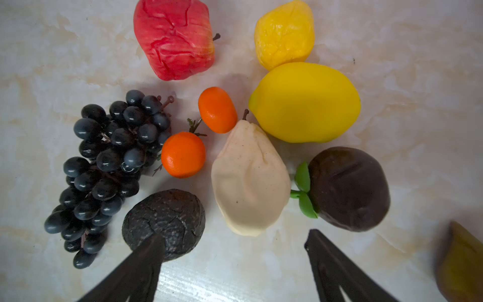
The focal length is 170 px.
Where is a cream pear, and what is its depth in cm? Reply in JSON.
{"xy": [248, 177], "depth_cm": 12.0}
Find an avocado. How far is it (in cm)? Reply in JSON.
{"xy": [167, 222], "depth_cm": 13.0}
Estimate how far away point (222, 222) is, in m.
0.177
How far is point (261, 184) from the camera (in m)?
0.119
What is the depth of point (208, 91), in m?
0.155
